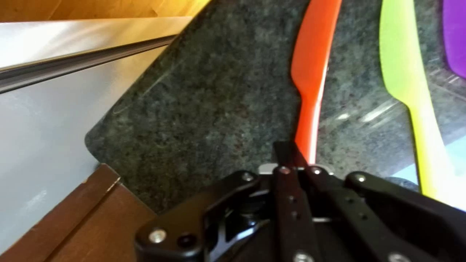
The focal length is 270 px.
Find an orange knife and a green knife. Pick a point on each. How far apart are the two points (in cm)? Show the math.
Orange knife: pixel (315, 62), depth ≈ 17.4 cm
Green knife: pixel (404, 69), depth ≈ 17.0 cm
Difference across the image ≈ 5.6 cm
Depth difference = 17.4 − 17.0 = 0.4 cm
Total distance = √(difference across the image² + depth difference²) = √(5.6² + 0.4²) = 5.6 cm
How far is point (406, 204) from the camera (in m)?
0.10
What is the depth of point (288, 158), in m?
0.14
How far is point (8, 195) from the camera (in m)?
0.22
